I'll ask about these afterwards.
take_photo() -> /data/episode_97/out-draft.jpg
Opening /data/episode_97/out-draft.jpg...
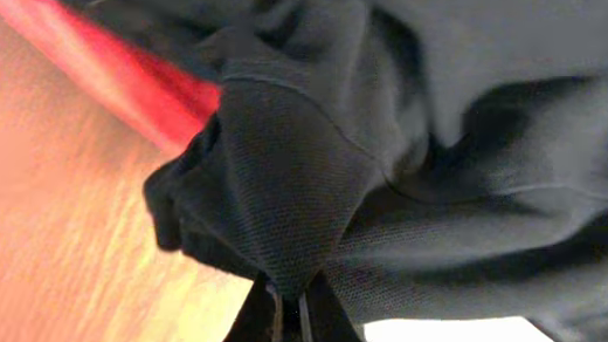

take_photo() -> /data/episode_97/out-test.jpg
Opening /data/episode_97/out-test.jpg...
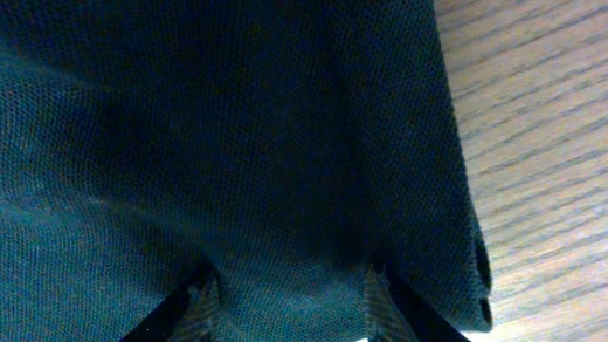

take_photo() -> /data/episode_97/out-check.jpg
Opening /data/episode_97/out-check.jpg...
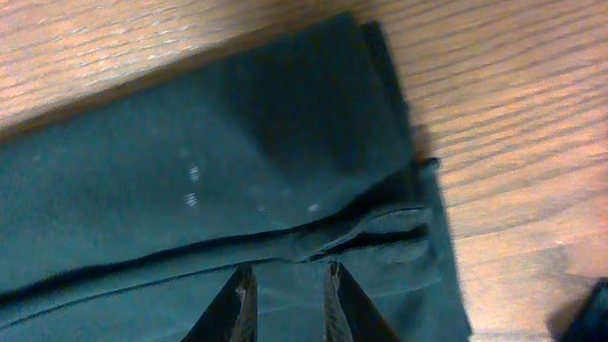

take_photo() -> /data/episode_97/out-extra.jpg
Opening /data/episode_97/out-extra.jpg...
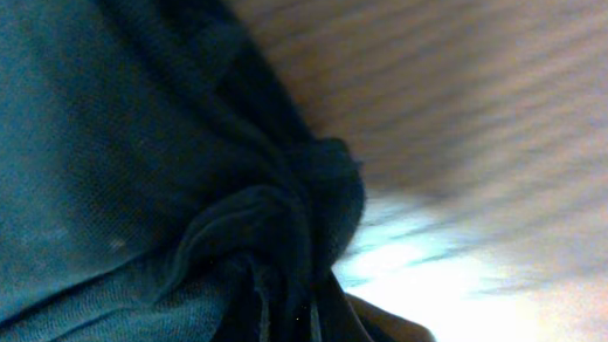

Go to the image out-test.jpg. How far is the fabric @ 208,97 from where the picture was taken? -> 75 mm
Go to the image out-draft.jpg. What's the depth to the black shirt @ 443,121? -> 202 mm
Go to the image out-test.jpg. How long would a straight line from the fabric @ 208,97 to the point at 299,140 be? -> 21 mm
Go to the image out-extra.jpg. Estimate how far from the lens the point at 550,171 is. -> 89 mm
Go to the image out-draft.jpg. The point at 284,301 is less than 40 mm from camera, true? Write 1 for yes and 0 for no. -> 0
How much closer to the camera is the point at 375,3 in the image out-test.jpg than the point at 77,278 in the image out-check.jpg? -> 96 mm
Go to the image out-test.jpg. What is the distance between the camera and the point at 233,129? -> 77 mm
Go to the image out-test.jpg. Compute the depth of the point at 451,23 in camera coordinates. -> 75 mm
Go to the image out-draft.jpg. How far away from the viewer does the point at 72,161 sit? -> 197 mm
